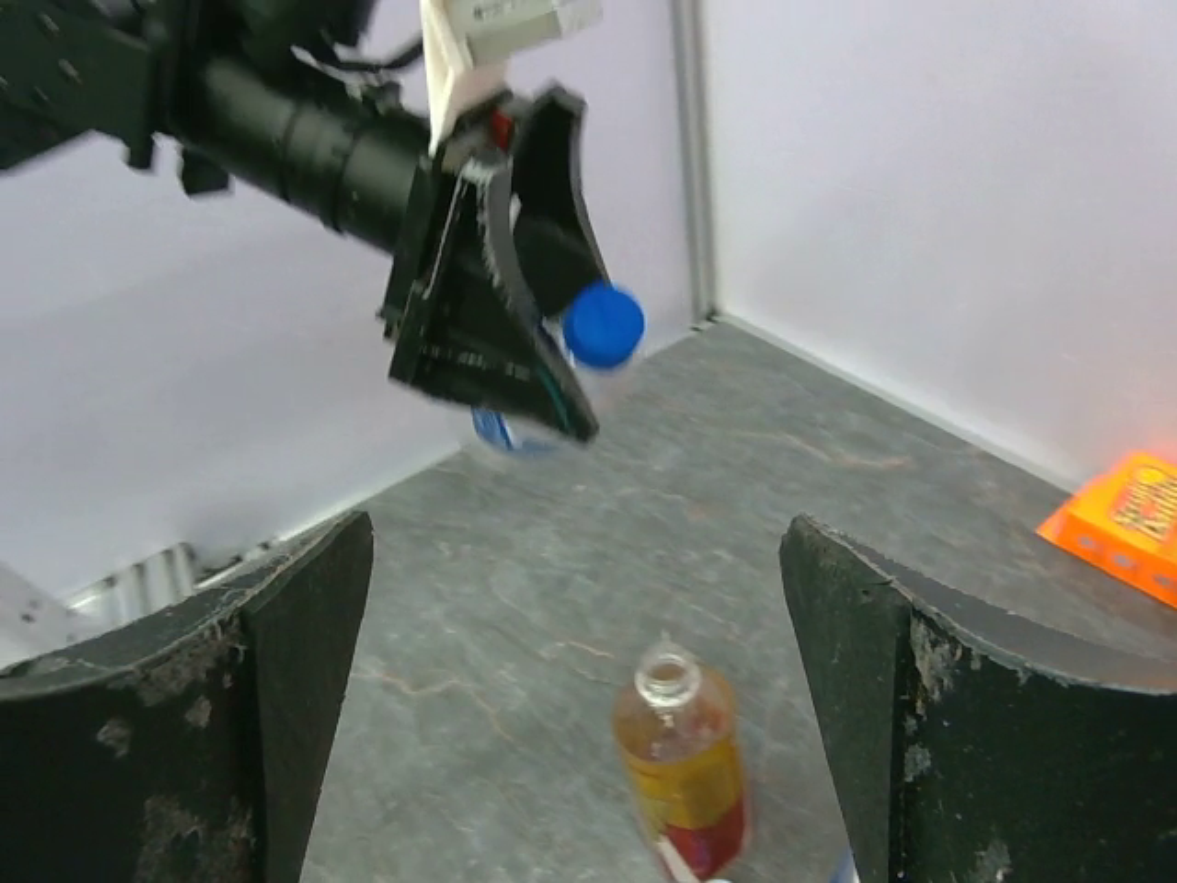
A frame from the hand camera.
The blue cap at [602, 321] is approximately 29mm in width.
